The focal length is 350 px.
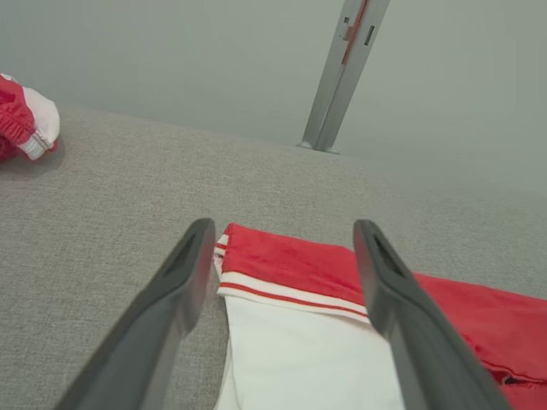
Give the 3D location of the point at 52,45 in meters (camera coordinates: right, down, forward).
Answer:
(-0.414, -0.299, 0.637)

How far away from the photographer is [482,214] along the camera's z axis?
43.2 cm

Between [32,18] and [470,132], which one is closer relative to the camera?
[32,18]

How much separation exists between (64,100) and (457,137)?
0.86m

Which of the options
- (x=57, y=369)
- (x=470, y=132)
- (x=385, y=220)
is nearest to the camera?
(x=57, y=369)

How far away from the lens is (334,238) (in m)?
0.32

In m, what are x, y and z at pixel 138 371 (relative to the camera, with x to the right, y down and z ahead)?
(-0.025, 0.031, 0.062)

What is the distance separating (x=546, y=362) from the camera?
244mm

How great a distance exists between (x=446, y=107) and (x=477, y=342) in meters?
0.65

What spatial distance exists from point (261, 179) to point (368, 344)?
202 mm

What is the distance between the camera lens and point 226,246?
0.818 feet

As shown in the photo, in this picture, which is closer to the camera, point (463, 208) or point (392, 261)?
point (392, 261)

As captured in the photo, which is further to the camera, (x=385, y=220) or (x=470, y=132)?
(x=470, y=132)

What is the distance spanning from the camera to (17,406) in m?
0.17

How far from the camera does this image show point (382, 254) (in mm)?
91

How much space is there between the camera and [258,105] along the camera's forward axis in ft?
2.40

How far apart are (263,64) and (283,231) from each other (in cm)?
48.1

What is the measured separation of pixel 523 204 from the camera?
507 mm

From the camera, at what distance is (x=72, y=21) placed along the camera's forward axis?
61.6 centimetres

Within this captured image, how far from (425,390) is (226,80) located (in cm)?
70.6

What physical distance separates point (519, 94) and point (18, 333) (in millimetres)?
934

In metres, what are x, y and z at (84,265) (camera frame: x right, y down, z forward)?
(-0.130, 0.042, 0.234)

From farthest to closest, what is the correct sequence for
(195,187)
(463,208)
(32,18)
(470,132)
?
(470,132)
(32,18)
(463,208)
(195,187)
